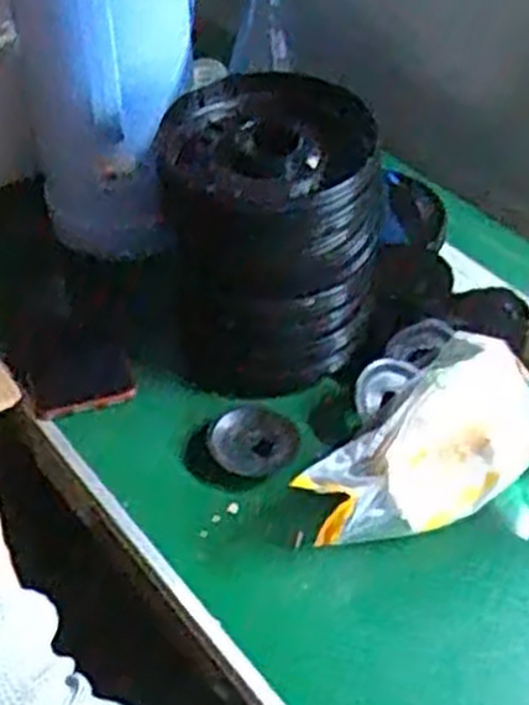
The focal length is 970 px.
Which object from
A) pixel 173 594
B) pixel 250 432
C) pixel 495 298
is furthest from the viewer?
pixel 495 298

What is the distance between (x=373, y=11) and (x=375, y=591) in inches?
23.99

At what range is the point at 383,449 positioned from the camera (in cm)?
60.2

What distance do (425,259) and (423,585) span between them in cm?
29.2

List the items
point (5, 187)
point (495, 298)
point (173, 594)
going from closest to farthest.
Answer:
point (173, 594), point (495, 298), point (5, 187)

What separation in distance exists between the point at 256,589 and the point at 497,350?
233 millimetres

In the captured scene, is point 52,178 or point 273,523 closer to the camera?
point 273,523

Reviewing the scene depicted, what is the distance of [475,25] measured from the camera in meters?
0.92

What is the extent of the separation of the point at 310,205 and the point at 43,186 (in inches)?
12.98

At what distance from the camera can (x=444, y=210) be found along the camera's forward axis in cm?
82.4

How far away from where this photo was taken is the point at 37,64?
739 mm

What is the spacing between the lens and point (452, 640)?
1.890ft

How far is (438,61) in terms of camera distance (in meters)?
1.03

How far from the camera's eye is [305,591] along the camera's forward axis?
0.60m

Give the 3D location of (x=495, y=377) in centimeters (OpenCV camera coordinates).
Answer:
(15.4, 1.7, 65.7)

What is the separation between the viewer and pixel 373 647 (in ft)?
1.88

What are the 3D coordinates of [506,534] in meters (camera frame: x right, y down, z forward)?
(0.156, 0.118, 0.636)

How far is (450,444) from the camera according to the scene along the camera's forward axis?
0.62m

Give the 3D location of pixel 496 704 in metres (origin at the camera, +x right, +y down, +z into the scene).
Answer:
(0.130, 0.198, 0.554)

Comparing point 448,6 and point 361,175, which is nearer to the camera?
point 361,175

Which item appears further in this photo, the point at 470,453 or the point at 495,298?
the point at 495,298

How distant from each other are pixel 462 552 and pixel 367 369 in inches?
5.42

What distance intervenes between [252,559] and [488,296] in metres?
0.31
